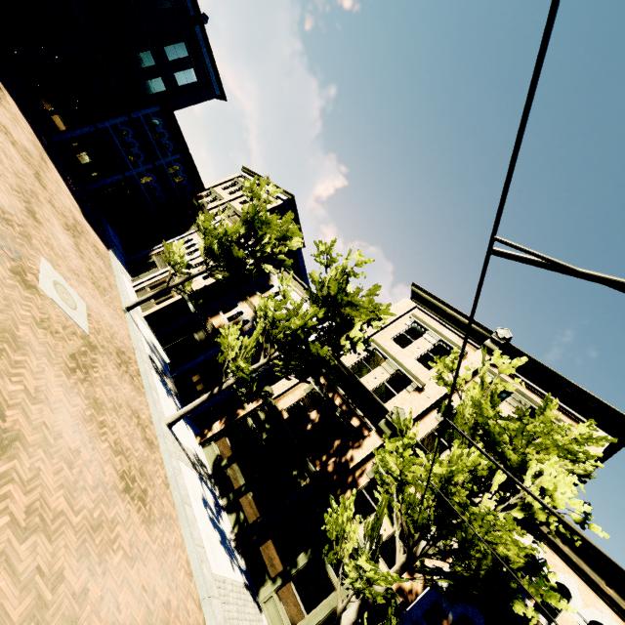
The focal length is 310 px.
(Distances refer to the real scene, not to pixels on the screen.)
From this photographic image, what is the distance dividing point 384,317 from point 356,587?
32.1 ft

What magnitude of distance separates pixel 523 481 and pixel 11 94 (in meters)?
32.1

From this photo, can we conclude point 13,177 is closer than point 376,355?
Yes

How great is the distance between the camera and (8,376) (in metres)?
5.49

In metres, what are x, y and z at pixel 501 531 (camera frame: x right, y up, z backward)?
(3.94, -4.58, -6.52)

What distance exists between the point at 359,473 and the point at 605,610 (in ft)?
25.5

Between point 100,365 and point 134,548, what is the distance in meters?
5.36

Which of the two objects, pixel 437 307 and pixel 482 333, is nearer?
pixel 482 333

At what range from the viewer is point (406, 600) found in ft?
33.2

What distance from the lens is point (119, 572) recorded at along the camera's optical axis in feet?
17.8

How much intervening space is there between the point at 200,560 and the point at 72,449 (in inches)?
189

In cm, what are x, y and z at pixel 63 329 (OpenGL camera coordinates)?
(-679, -47, -853)

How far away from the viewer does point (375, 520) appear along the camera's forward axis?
8.49 meters

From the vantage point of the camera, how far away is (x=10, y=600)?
3537 mm

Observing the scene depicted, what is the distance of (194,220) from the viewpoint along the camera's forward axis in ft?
96.3

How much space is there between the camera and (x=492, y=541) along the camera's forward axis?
6.75 m

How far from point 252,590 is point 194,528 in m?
3.96

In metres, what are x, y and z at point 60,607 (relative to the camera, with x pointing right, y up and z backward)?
(-3.27, -3.83, -4.05)

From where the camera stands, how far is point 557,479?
6.52 metres

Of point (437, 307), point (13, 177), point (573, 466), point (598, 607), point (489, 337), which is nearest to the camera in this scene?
point (573, 466)

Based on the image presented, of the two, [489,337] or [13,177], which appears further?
[489,337]

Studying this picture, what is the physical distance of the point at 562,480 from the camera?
21.0ft

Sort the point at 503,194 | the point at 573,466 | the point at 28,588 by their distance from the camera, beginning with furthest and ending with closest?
the point at 573,466 → the point at 28,588 → the point at 503,194
